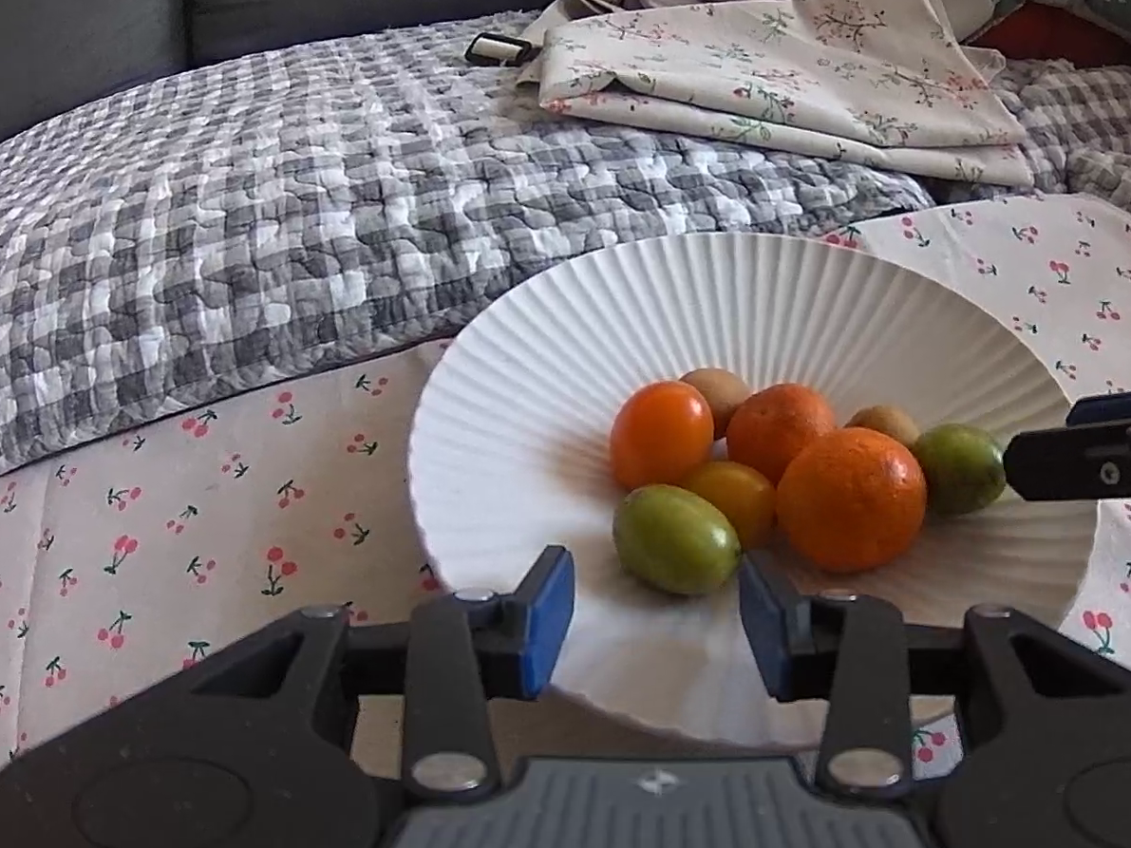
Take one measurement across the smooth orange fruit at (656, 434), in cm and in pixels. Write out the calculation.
Real span ≈ 3.3 cm
Edges: (608, 441), (713, 426)
Span in the image = √((713 - 608)² + (441 - 426)²) = 106 px
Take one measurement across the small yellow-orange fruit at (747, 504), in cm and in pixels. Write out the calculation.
Real span ≈ 2.7 cm
Edges: (707, 463), (771, 530)
Span in the image = √((771 - 707)² + (530 - 463)²) = 93 px
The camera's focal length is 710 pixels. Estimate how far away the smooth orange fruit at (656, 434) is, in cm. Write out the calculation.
Distance = focal length × real span / span in the image = 710 × 3.3 / 106 = 22.1 cm
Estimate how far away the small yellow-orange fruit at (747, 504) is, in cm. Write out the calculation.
Distance = focal length × real span / span in the image = 710 × 2.7 / 93 = 20.6 cm
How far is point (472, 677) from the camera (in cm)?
7.7
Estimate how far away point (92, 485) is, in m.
0.227
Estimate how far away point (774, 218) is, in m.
0.340
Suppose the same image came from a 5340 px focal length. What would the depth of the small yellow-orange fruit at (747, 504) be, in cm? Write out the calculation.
Distance = focal length × real span / span in the image = 5340 × 2.7 / 93 = 155.0 cm
